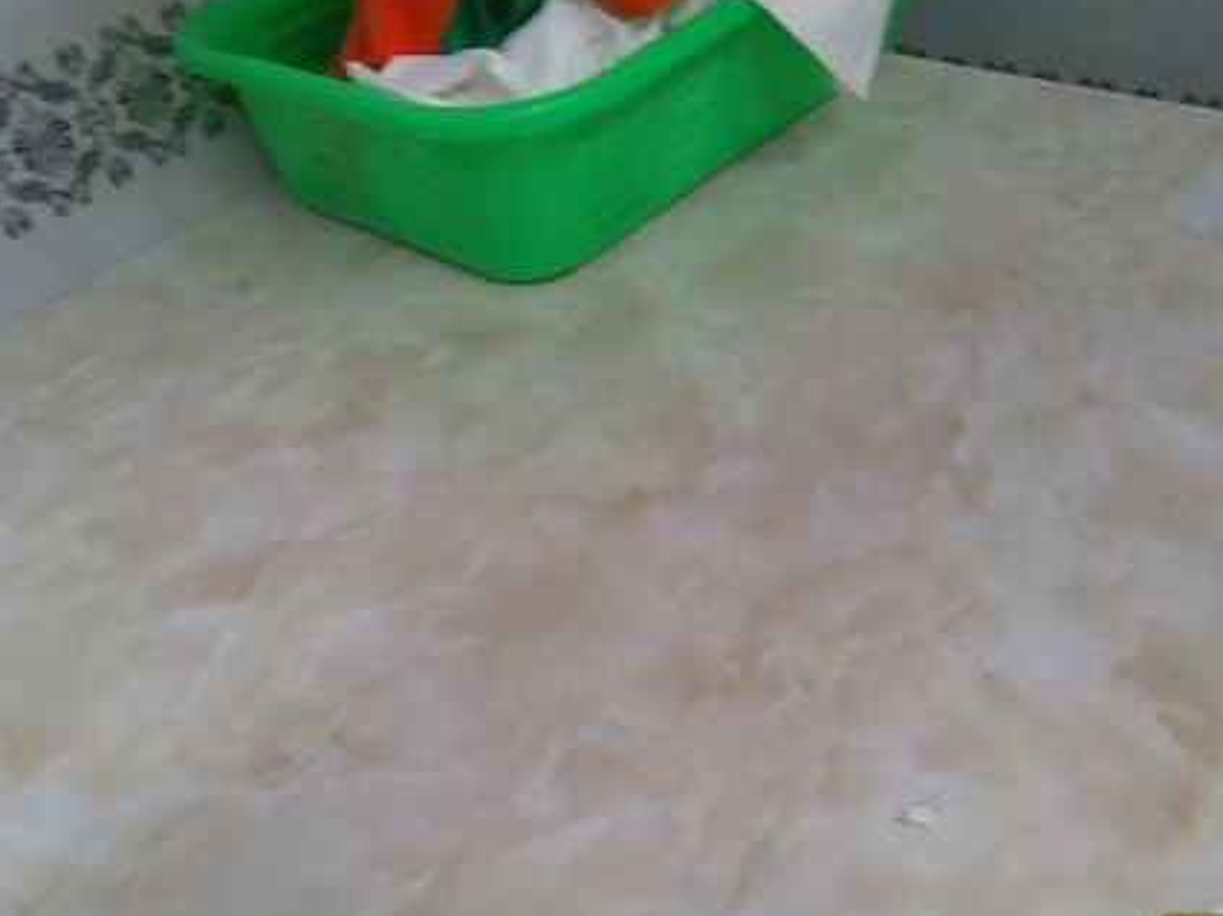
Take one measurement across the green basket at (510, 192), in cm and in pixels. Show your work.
Physical size ≈ 26.1 cm
Edges: (187, 64), (734, 158)
Apparent size = √((734 − 187)² + (158 − 64)²) = 555 px
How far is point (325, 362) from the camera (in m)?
0.494
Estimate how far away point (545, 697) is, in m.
0.344
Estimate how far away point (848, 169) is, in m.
0.559
